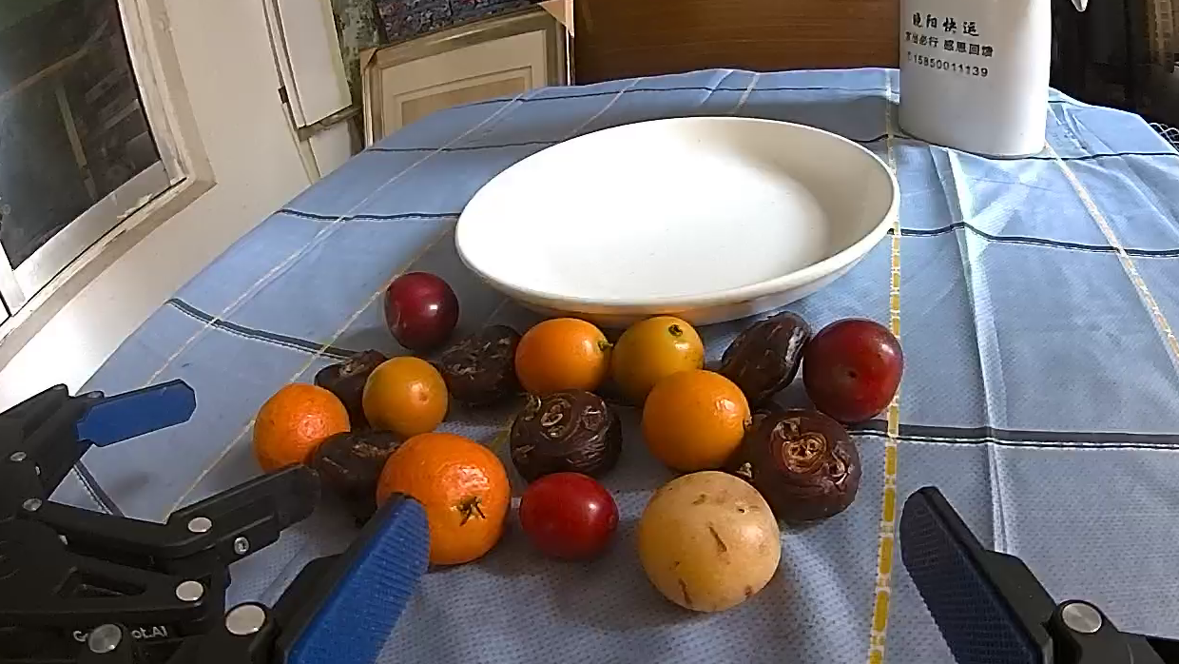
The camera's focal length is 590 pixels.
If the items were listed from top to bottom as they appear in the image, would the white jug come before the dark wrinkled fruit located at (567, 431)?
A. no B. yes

B

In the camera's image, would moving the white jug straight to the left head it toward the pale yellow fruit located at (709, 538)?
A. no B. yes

B

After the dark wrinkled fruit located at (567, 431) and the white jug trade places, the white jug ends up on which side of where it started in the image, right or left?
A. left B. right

A

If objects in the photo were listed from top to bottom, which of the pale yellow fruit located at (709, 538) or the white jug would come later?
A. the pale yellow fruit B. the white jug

A

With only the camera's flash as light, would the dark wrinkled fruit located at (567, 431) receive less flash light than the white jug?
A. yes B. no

B

